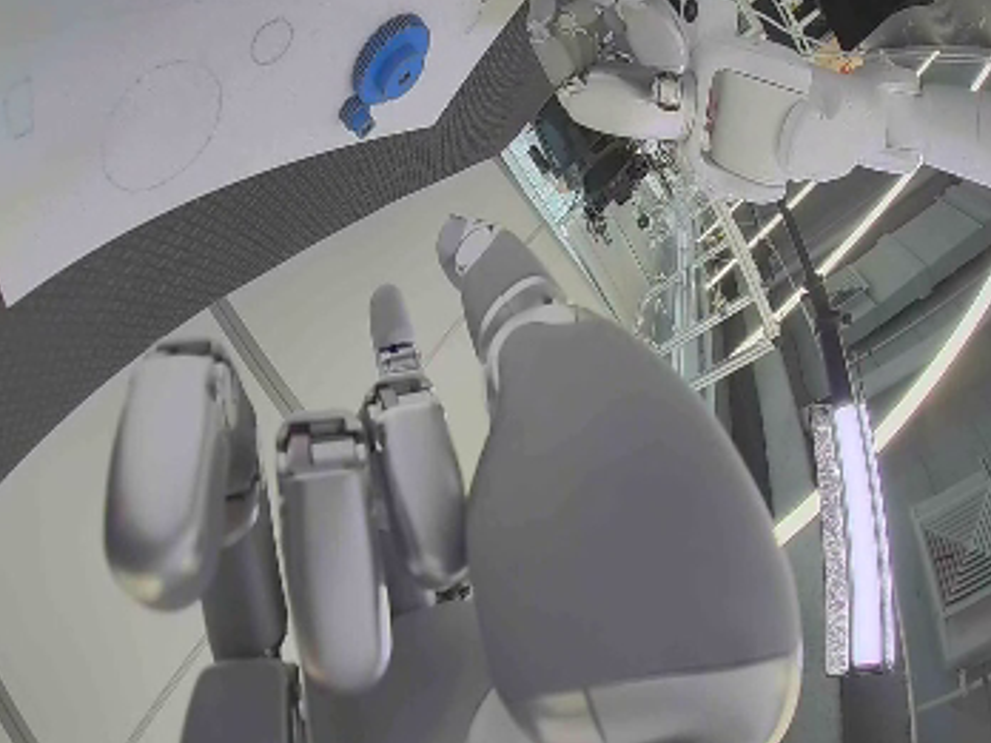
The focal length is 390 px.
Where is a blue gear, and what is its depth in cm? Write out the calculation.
Location: (391, 64)
Endpoints: (365, 101), (421, 18)
Span in the image = √((421 − 365)² + (101 − 18)²) = 100 px
Physical span ≈ 5.9 cm
Distance = focal length × physical span ÷ span in the image = 390 × 5.9 ÷ 100 = 23.0 cm
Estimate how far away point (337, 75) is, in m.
0.21
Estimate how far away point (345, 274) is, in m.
1.15
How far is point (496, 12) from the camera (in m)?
0.29
